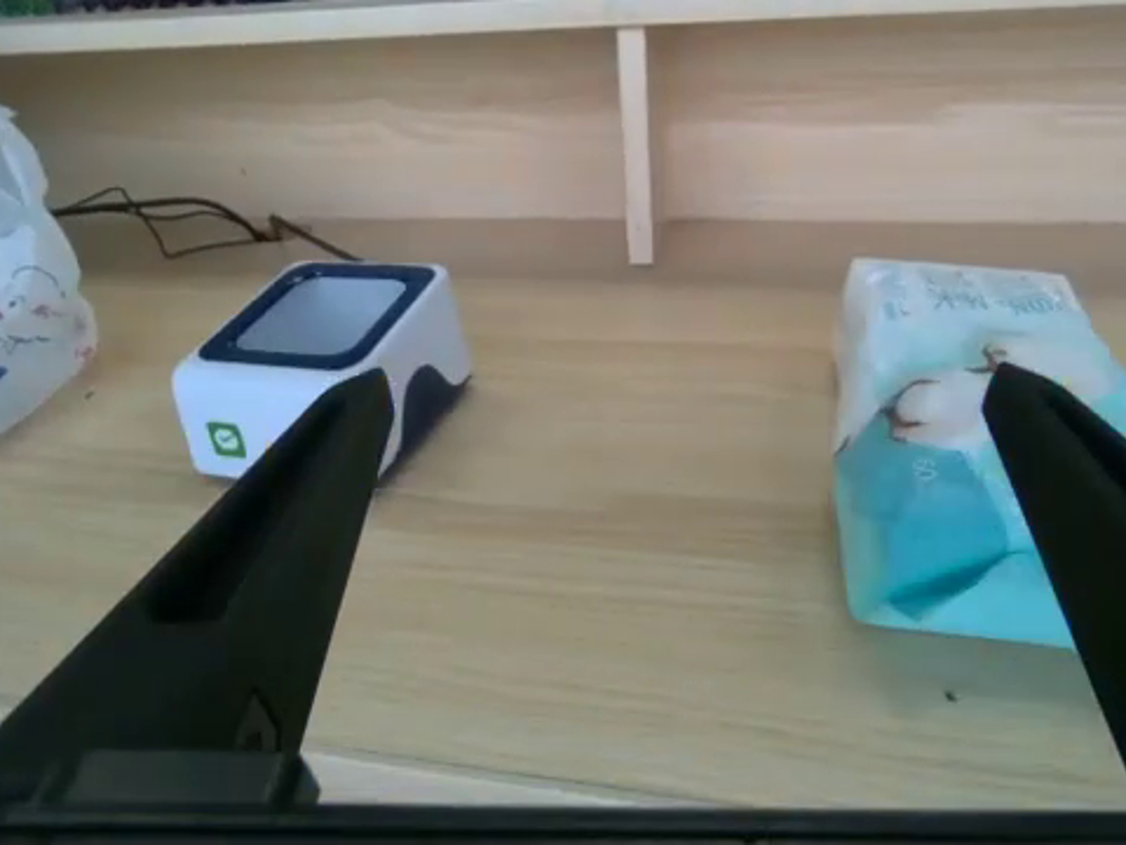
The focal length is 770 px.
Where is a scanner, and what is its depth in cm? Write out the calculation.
Location: (324, 364)
Endpoints: (174, 371), (470, 366)
Apparent size = √((470 − 174)² + (371 − 366)²) = 296 px
Physical size ≈ 13.8 cm
Distance = focal length × physical size / apparent size = 770 × 13.8 / 296 = 35.9 cm
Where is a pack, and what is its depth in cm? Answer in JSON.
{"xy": [937, 491], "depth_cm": 23.6}
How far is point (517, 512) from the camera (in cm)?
32.8
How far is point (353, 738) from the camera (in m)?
0.243
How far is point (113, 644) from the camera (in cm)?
7.1
